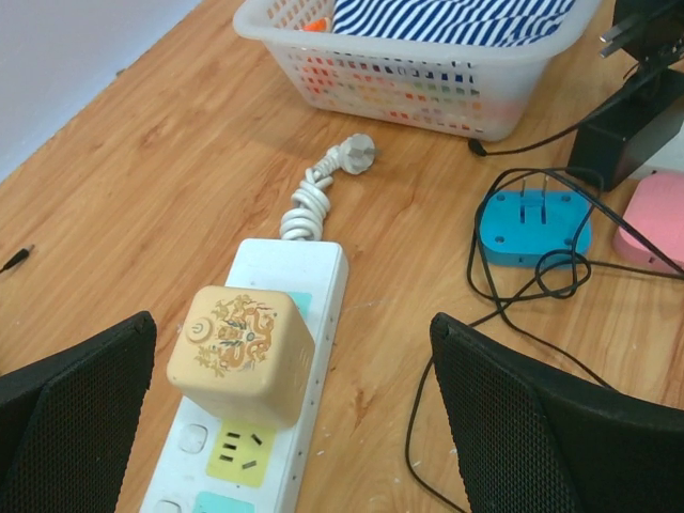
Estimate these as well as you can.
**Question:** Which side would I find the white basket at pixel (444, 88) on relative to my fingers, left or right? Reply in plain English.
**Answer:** Should be right.

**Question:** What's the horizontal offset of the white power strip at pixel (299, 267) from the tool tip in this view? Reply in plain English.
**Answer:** It comes to 0.3 centimetres right.

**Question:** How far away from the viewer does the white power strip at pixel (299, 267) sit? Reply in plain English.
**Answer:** It's roughly 31.2 centimetres from the lens.

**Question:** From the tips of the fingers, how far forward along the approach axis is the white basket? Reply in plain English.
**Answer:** That'd be 22.4 centimetres.

